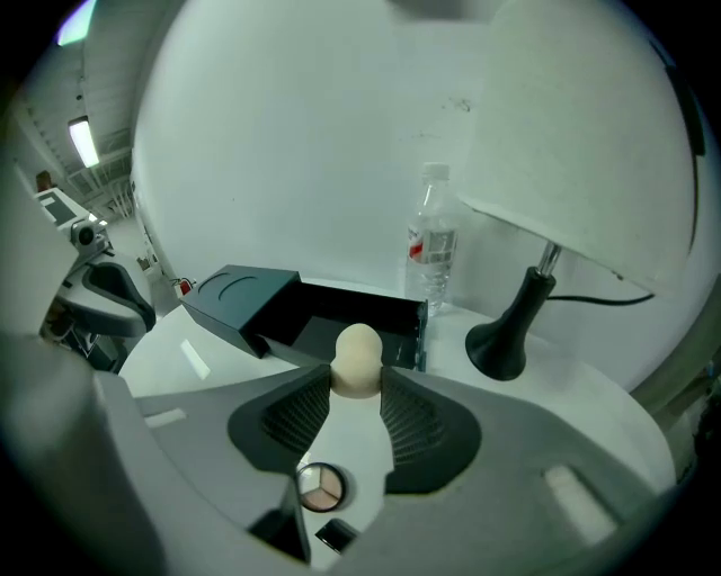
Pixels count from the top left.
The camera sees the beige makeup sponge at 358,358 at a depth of 5in.
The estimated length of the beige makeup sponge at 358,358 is 2in.
